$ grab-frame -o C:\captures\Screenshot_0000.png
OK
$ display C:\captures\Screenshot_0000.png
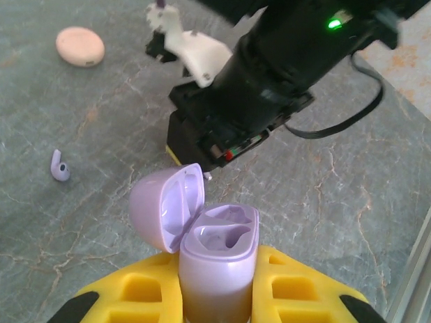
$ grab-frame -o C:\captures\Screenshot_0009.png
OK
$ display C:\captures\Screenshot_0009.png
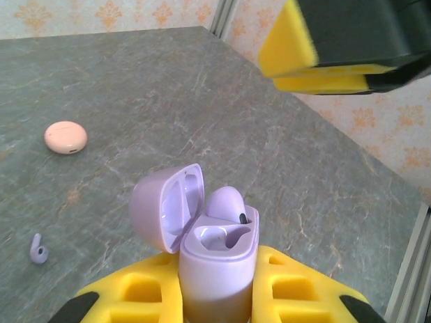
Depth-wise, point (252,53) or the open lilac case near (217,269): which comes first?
the open lilac case near (217,269)
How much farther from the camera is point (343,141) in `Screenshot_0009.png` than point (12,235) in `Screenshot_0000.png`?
40.9 centimeters
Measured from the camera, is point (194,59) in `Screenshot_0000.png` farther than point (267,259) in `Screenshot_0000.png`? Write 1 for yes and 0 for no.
1
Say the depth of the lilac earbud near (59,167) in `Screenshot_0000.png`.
~23.8 centimeters
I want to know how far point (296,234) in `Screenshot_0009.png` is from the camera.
~39.3 centimeters
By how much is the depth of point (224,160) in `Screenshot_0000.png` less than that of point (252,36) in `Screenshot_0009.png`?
56.6 centimeters
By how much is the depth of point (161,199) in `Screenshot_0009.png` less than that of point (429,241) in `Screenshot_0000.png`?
31.0 centimeters
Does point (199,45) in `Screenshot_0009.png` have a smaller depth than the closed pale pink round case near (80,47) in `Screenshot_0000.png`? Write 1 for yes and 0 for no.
0
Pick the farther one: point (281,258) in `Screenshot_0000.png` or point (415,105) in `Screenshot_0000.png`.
point (415,105) in `Screenshot_0000.png`
